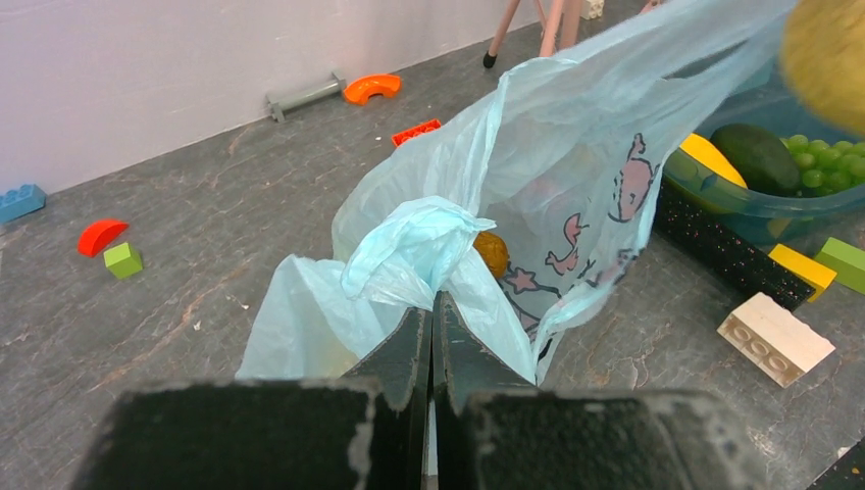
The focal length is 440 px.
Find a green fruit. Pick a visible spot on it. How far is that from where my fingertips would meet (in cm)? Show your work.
Where the fingertips would meet: pixel (433, 301), depth ~ 14.9 cm
Green fruit: pixel (758, 155), depth ~ 45.1 cm
Forward = object depth - fingertip depth = 45.1 - 14.9 = 30.2 cm
Right of the fingertips ~ 33.1 cm
Down from the fingertips ~ -11.3 cm
Total distance = sqrt(forward**2 + right**2 + down**2) = sqrt(30.2**2 + 33.1**2 + (-11.3)**2) = 46.2 cm
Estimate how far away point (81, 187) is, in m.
0.581
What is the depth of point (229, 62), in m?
0.589
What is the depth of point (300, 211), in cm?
52.3
